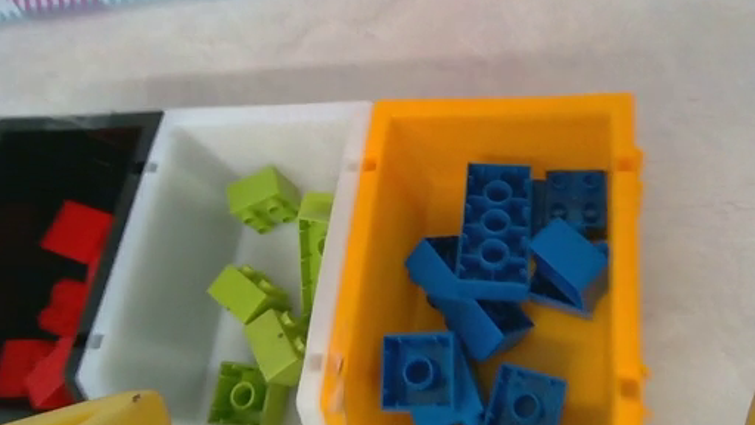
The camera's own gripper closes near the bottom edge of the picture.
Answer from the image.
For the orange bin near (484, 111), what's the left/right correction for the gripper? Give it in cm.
My estimate is 1.4 centimetres to the right.
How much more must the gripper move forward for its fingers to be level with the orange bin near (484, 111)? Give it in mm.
Roughly 185 millimetres.
